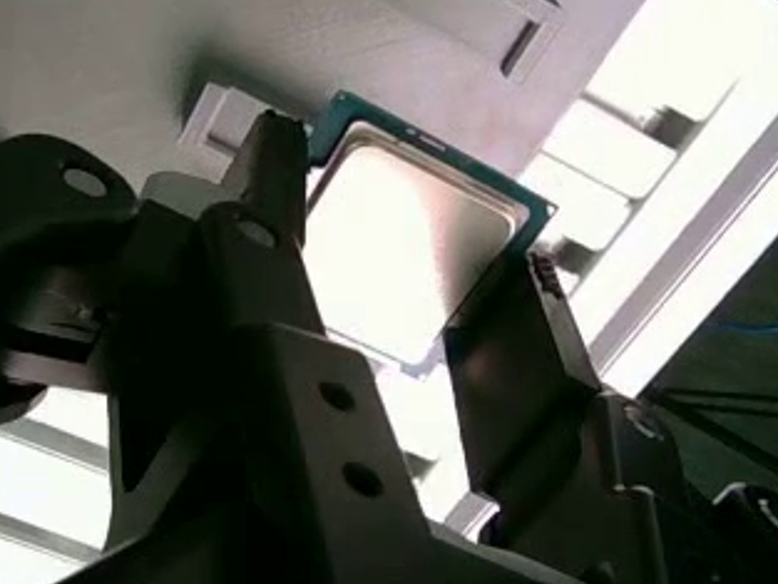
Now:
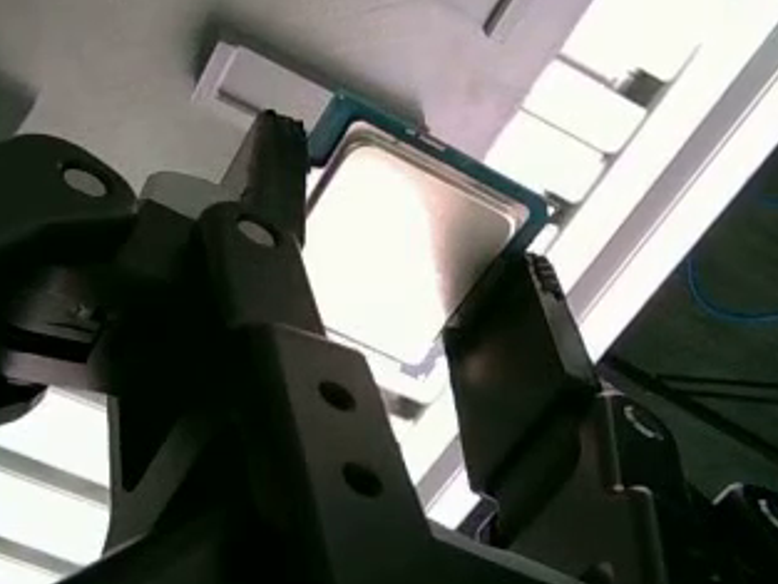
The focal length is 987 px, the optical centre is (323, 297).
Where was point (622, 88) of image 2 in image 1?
[650, 127]
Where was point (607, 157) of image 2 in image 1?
[633, 202]
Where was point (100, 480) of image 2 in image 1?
[85, 539]
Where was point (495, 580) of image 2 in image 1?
on the gripper
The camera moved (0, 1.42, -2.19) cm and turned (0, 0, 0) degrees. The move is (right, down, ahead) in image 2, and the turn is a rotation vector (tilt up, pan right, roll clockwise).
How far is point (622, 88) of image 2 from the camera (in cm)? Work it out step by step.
In image 1: (650, 127)
Lens distortion: small
With the camera's turn undone = (650, 127) rotated by (0, 0, 0) degrees = (650, 127)
Disparity in y = 127 - 88 = 39 px
Pixels from centre = 127 - 297 = -170 px
Depth = (focal length × move down - pixels from centre × move ahead) / disparity = (987 × 1.42 - (-170) × (-2.19)) / 39 = (1401.54 - 372.3) / 39 = 1029.24 / 39 = 26.4 cm
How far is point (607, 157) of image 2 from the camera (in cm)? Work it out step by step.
In image 1: (633, 202)
Lens distortion: small
With the camera's turn undone = (633, 202) rotated by (0, 0, 0) degrees = (633, 202)
Disparity in y = 202 - 157 = 45 px
Pixels from centre = 202 - 297 = -95 px
Depth = (focal length × move down - pixels from centre × move ahead) / disparity = (987 × 1.42 - (-95) × (-2.19)) / 45 = (1401.54 - 208.05) / 45 = 1193.49 / 45 = 26.5 cm
